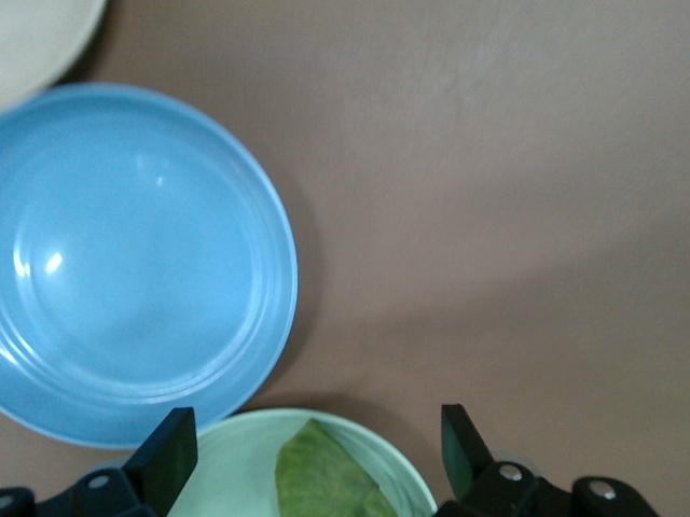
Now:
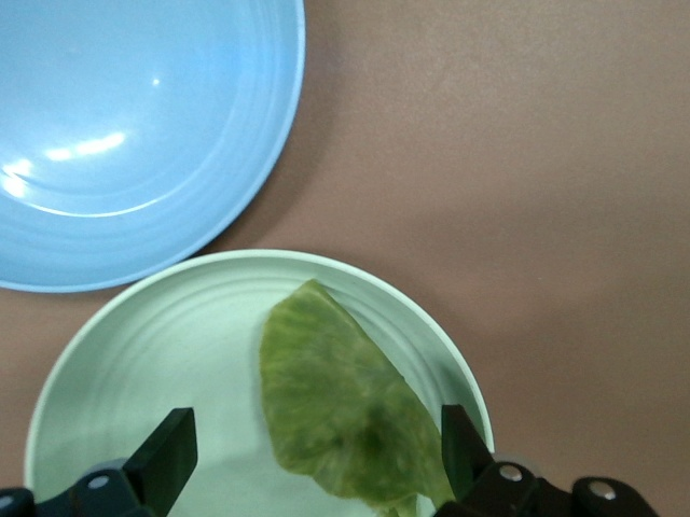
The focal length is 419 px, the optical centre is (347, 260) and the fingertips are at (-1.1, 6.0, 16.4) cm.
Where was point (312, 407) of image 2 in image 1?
[314, 510]
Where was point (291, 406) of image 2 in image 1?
[299, 509]
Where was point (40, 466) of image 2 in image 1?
out of view
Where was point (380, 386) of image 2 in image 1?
[362, 494]
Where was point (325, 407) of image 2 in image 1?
[322, 510]
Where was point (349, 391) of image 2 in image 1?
[340, 498]
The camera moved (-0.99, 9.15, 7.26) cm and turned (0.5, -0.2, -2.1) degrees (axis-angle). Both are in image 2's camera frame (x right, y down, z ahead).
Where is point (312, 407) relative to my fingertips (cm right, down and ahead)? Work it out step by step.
Same point in image 1: (314, 510)
Lens distortion: small
With the camera's turn undone = (314, 510) rotated by (-0.5, 0.2, 2.1) degrees = (306, 514)
Disparity in y = 514 − 407 = 107 px
Pixels from centre = 514 − 260 = 254 px
Depth = (focal length × move down − pixels from centre × move ahead) / disparity = (419 × 9.15 − 254 × 7.26) / 107 = (3833.85 − 1844.04) / 107 = 1989.81 / 107 = 18.6 cm
Right of the camera = (x − centre x) × depth / focal length = (312 − 347) × 18.6 / 419 = -1.6 cm
Down from the camera = (y − centre y) × depth / focal length = (407 − 260) × 18.6 / 419 = 6.5 cm
From the fingertips = (right, down, depth) − fingertips = (-1.6, 6.5, 18.6) − (-1.1, 6.0, 16.4) = (-0.5, 0.5, 2.2) cm
Between the fingers? no
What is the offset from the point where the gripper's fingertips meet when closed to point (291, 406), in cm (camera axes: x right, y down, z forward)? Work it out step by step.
Same point in image 1: (299, 509)
Lens distortion: small
With the camera's turn undone = (299, 509) rotated by (-0.5, 0.2, 2.1) degrees = (291, 512)
Disparity in y = 512 − 406 = 106 px
Pixels from centre = 512 − 260 = 252 px
Depth = (focal length × move down − pixels from centre × move ahead) / disparity = (419 × 9.15 − 252 × 7.26) / 106 = (3833.85 − 1829.52) / 106 = 2004.33 / 106 = 18.9 cm
Right of the camera = (x − centre x) × depth / focal length = (291 − 347) × 18.9 / 419 = -2.5 cm
Down from the camera = (y − centre y) × depth / focal length = (406 − 260) × 18.9 / 419 = 6.6 cm
From the fingertips = (right, down, depth) − fingertips = (-2.5, 6.6, 18.9) − (-1.1, 6.0, 16.4) = (-1.4, 0.6, 2.5) cm
Between the fingers? no
